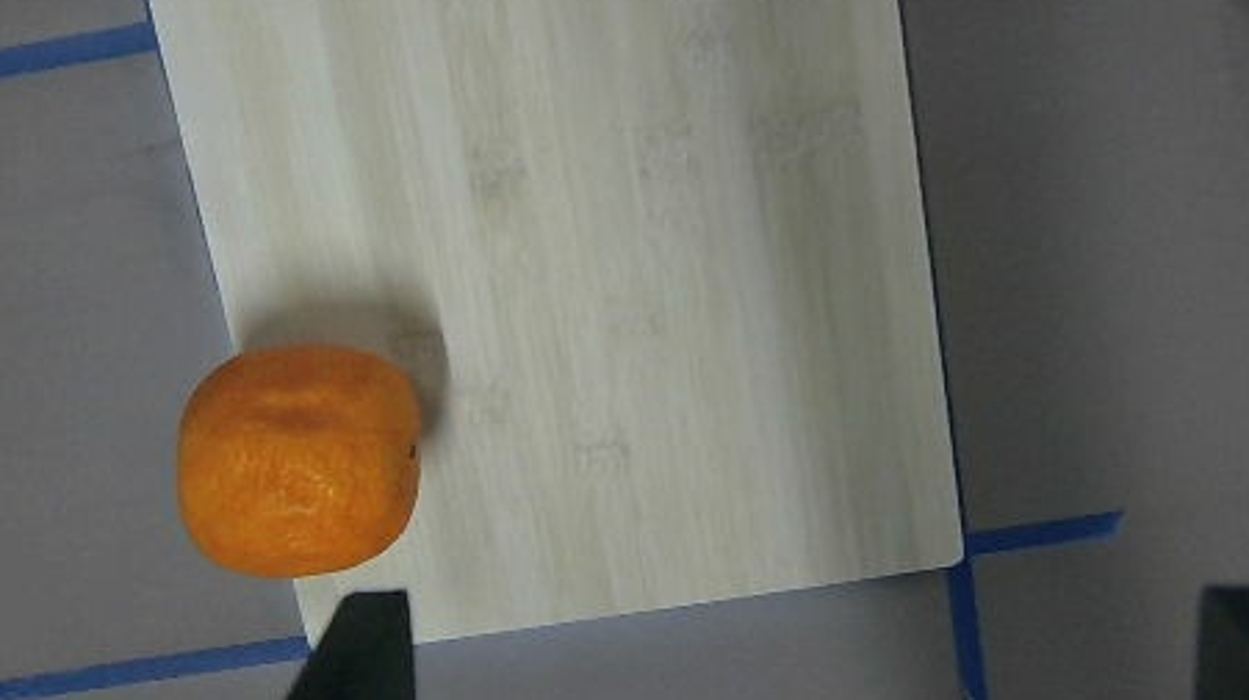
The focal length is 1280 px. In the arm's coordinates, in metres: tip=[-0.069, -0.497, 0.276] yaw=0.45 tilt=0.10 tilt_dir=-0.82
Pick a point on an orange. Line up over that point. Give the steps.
Orange: at (294, 449)
Going straight down, the gripper lands at: (712, 163)
Error right in the image ≈ -0.129 m
Error up in the image ≈ -0.072 m
Image right, in the arm's axes = (cos(yaw), sin(yaw)) = (cos(0.45), sin(0.45)) = (0.900, 0.435)
Image up, in the arm's axes = (-sin(yaw), cos(yaw)) = (-0.435, 0.900)
Move = error right × image right + error up × image up = -0.129 × (0.900, 0.435) + (-0.072) × (-0.435, 0.900) = (-0.085, -0.121) m
New position = tip + move = (-0.069, -0.497) + (-0.085, -0.121) = (-0.154, -0.618) m
Distance to move = √((-0.085)² + (-0.121)²) = 0.148 m
Lined up already (within 0.02 m)? 0.148 ≥ 0.02, so no
